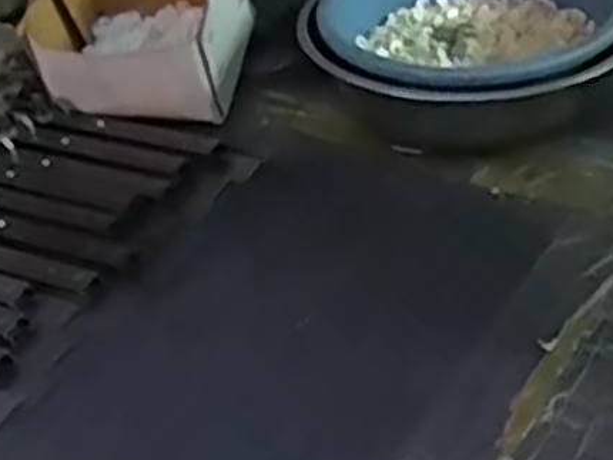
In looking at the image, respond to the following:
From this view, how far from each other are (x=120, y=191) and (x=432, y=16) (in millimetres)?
267

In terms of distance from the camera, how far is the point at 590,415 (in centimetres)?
46.6

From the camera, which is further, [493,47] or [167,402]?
[493,47]

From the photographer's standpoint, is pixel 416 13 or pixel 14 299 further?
pixel 416 13

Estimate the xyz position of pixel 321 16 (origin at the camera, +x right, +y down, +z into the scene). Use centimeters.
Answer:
(1.0, -14.9, 69.9)

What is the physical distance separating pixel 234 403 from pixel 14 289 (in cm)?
15.6

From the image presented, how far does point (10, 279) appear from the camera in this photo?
564mm

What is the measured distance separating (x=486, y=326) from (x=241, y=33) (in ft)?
1.039

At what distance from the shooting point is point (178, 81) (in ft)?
2.244

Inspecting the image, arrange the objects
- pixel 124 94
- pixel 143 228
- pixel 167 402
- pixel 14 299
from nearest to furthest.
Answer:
pixel 167 402
pixel 14 299
pixel 143 228
pixel 124 94

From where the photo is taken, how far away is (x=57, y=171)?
660 millimetres

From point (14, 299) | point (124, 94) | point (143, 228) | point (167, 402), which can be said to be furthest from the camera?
point (124, 94)

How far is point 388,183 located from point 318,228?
62 mm

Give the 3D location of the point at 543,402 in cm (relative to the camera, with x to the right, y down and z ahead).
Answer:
(11.3, 8.2, 47.7)

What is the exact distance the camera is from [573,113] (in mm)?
641

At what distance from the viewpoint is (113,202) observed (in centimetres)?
62.8

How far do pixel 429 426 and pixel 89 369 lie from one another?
0.570 ft

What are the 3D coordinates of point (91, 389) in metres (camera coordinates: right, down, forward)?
(-0.106, 0.079, 0.495)

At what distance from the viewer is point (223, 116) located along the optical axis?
2.298 feet

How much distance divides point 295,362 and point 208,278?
3.14 inches

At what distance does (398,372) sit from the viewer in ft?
1.640

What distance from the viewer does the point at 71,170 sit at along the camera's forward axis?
0.659 meters

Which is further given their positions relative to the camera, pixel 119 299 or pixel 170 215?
pixel 170 215
